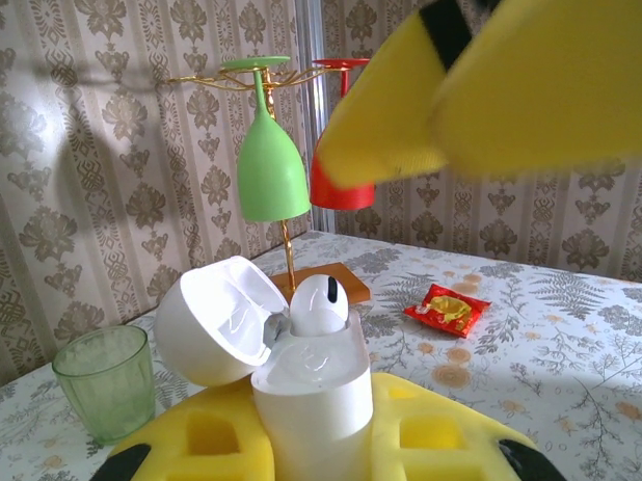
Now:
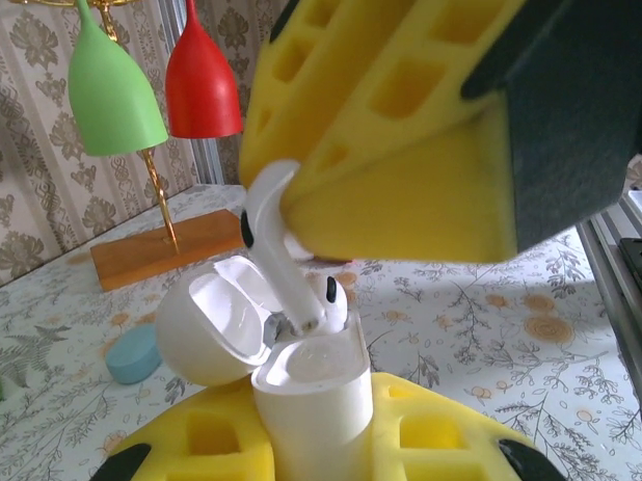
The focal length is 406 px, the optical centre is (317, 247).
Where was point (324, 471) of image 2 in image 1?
moved
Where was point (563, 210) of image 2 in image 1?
moved
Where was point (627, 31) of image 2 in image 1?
out of view
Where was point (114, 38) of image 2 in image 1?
[272, 115]
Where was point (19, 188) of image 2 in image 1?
[173, 228]
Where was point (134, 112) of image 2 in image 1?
[287, 186]
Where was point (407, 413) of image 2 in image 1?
on the gripper
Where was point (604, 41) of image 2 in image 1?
out of view
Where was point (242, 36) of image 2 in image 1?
hidden
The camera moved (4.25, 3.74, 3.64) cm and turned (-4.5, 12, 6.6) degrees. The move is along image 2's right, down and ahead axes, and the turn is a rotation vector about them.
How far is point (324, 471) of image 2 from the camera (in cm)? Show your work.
Same point in image 1: it moved, so can't triangulate
Depth: about 6.4 cm
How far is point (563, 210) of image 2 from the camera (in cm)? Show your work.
Same point in image 1: it moved, so can't triangulate
Depth: about 6.8 cm
